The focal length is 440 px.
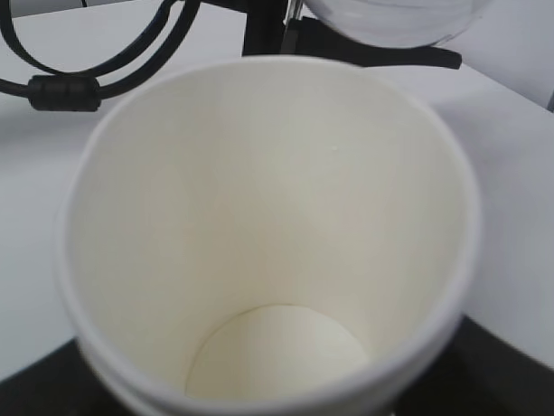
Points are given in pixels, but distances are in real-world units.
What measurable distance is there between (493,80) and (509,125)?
7.7 centimetres

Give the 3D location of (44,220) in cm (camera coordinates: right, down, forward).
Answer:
(-14.5, 0.7, 28.1)

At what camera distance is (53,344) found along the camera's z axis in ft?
0.703

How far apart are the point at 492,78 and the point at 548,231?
20.4 centimetres

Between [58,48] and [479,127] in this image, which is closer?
[479,127]

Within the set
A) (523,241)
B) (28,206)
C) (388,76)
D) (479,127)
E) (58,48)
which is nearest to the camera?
(523,241)

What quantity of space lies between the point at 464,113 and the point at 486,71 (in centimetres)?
8.3

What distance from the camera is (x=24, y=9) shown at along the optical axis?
58.6 cm

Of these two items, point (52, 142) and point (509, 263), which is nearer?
point (509, 263)

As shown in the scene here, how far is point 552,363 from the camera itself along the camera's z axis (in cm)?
19.6

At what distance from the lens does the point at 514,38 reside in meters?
0.370

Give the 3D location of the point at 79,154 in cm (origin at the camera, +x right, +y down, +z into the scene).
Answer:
(-14.8, -4.0, 33.5)

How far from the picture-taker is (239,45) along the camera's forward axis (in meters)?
0.487

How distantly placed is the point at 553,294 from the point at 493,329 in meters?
0.041

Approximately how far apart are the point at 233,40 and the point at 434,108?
249 mm

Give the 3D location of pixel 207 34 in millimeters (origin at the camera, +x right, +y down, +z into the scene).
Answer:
(-81, -202, 514)

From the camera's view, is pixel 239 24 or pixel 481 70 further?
pixel 239 24

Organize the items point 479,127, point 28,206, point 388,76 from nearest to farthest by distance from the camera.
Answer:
1. point 28,206
2. point 479,127
3. point 388,76

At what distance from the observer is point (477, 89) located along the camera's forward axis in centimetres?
38.4

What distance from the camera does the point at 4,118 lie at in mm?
382

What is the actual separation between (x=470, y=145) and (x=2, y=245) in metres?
0.315

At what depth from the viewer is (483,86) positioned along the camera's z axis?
0.389 metres

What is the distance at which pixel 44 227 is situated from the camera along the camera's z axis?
0.905 ft
